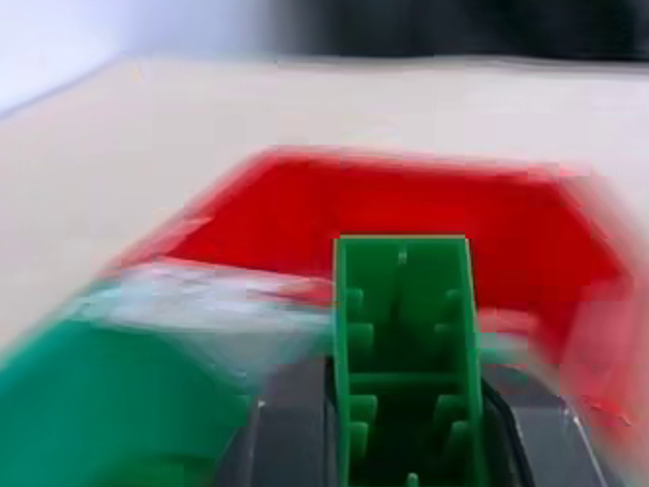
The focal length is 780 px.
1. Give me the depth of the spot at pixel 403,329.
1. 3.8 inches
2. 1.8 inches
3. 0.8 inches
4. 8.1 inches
1.
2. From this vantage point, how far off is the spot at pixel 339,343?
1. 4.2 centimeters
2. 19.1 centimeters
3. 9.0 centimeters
3.
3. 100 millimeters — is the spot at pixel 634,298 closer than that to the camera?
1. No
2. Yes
1.
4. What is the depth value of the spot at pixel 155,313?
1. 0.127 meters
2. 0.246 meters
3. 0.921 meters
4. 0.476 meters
2.
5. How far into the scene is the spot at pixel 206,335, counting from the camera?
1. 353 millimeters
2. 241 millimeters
2.
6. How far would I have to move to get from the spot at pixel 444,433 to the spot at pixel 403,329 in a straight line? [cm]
1.9 centimeters
